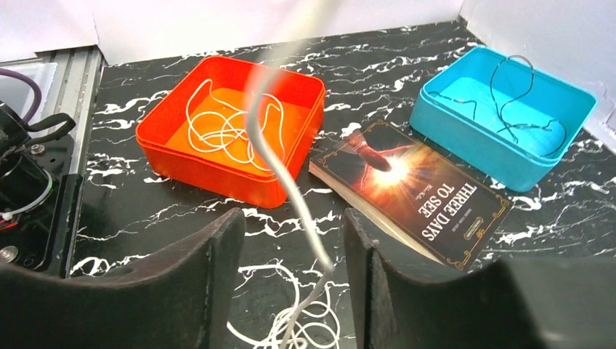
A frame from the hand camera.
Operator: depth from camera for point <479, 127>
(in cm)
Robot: roughly 38.6 cm
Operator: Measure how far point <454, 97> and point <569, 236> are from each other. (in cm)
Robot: roughly 25.2 cm
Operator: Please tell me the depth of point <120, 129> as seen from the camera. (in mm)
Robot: roughly 441 mm
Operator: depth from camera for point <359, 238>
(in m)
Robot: roughly 0.102 m
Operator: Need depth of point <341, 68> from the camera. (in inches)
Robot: roughly 21.6 in
